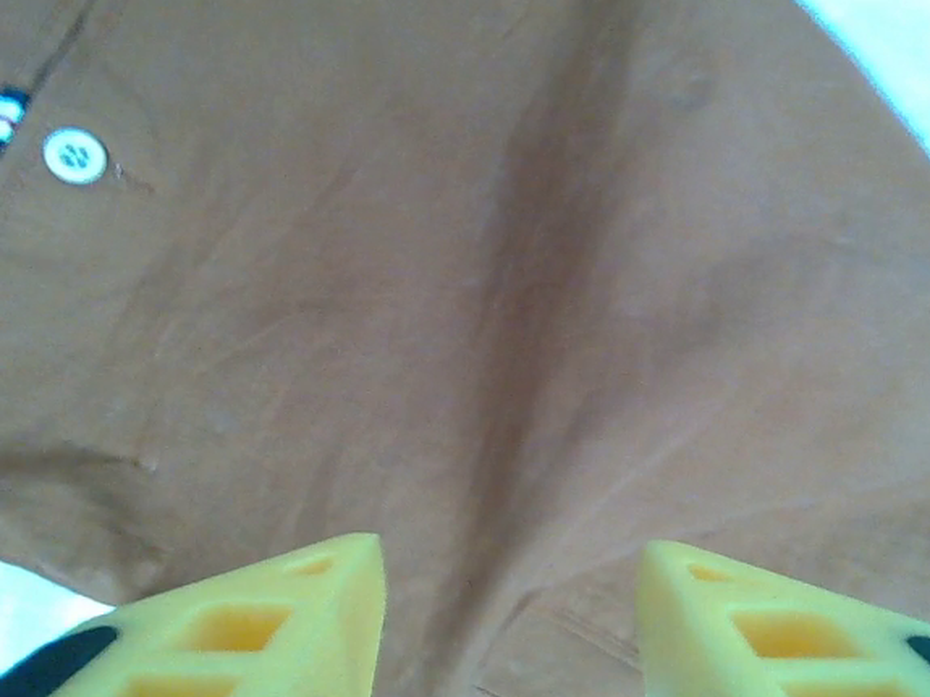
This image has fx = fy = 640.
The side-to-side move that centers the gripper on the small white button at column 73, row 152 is 5.8 in to the left.
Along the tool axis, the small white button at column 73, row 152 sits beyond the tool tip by 5.7 in.
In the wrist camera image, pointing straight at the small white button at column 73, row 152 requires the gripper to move up.
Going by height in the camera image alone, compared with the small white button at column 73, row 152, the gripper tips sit lower.
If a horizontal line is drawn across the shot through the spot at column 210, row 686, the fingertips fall above it.
